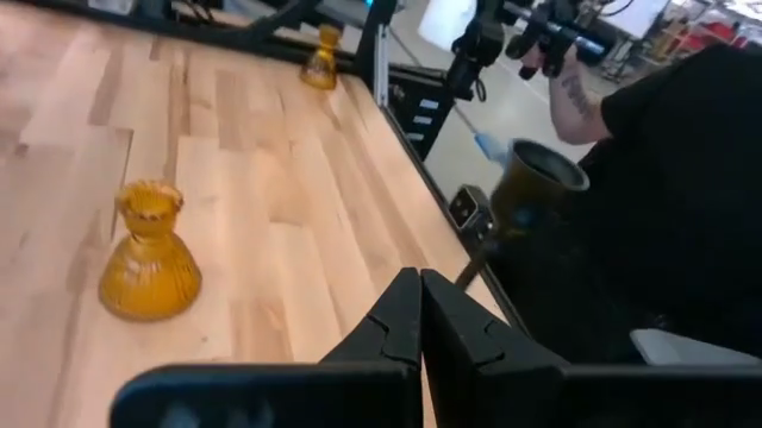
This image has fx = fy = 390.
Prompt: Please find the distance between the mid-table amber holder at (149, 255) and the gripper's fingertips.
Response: Right now, the mid-table amber holder at (149, 255) is 8.6 inches from the gripper tips.

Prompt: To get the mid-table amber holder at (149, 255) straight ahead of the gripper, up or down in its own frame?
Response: In the tool frame, the vertical direction toward the mid-table amber holder at (149, 255) is down.

